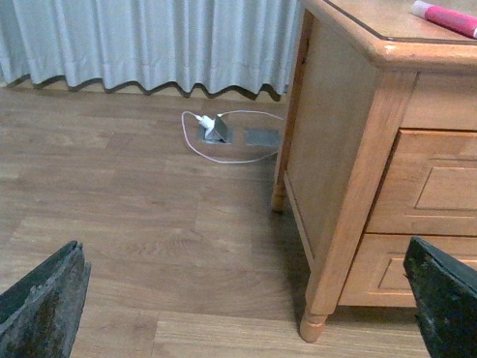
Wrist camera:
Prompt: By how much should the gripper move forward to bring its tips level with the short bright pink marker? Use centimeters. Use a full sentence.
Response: The remaining forward travel before the fingers are even with the short bright pink marker is 32.0 cm.

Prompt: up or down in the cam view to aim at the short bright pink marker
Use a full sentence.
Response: Seen from the hand camera, aiming at the short bright pink marker calls for a shift up.

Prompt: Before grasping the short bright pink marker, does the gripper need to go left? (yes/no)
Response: no

